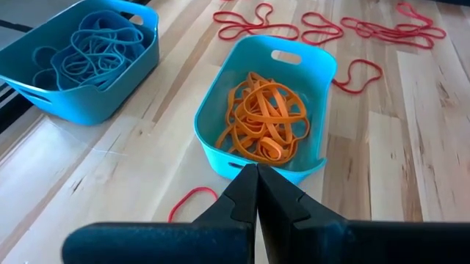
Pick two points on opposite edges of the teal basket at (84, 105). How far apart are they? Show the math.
Real size ≈ 15.1 cm
Edge pixels: (30, 100), (157, 17)
Apparent size = sqrt((157 - 30)^2 + (100 - 17)^2) = 152 px
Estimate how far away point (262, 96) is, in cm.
24.0
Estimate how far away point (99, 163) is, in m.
0.223
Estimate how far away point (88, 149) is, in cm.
23.1
